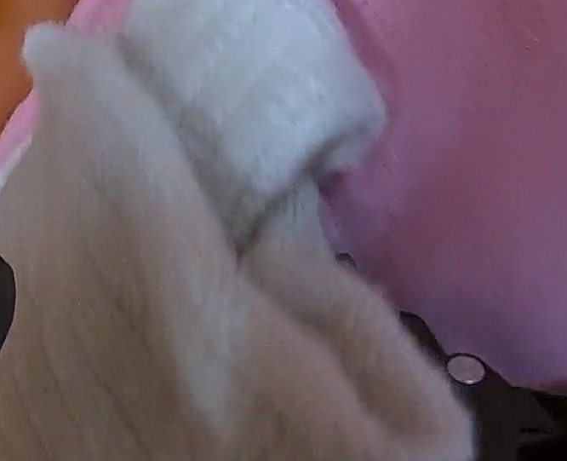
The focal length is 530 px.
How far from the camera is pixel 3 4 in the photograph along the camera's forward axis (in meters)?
0.417

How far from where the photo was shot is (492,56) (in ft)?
0.450

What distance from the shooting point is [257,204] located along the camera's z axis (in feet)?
0.452

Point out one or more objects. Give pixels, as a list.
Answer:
- folded sleeve cuff (248, 56)

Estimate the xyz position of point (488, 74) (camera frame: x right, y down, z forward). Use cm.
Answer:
(6.0, -4.0, 13.7)

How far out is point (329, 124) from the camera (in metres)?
0.137

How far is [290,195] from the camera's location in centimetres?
13.8

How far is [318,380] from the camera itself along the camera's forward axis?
9.8 centimetres

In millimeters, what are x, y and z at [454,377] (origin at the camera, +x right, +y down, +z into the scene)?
(31, 26, 86)

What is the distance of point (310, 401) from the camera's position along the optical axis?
0.096 meters

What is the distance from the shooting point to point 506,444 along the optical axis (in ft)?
0.237
